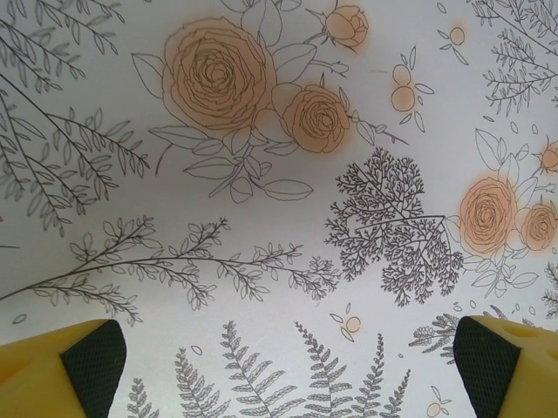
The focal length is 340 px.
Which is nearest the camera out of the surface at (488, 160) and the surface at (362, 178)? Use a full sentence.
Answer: Of the surface at (488, 160) and the surface at (362, 178), nearest the camera position is the surface at (362, 178).
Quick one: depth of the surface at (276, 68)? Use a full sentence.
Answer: The surface at (276, 68) sits 12.8 centimetres from the camera.
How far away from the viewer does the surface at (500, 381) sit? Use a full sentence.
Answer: From where the picture was taken, the surface at (500, 381) is about 7.6 centimetres away.
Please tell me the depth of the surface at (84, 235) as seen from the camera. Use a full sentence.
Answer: The camera's distance to the surface at (84, 235) comes out to 11.1 centimetres.
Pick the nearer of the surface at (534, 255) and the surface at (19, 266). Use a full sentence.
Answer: Of the two, the surface at (534, 255) and the surface at (19, 266), the one nearest the camera is the surface at (19, 266).
